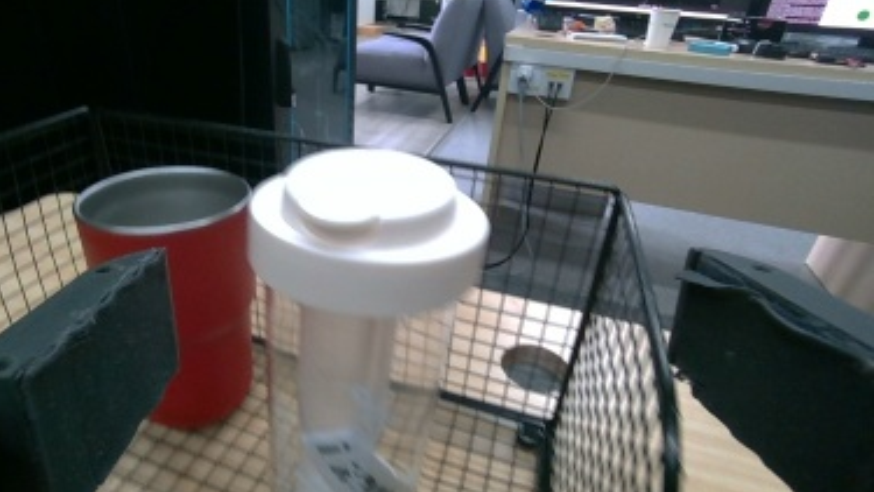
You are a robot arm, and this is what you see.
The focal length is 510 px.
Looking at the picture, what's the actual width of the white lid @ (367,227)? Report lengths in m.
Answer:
About 0.078 m
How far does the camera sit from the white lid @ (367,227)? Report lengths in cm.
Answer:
About 15.0 cm
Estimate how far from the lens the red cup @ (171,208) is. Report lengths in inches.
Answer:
About 11.6 in
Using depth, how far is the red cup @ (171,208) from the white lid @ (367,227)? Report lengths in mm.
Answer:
About 188 mm
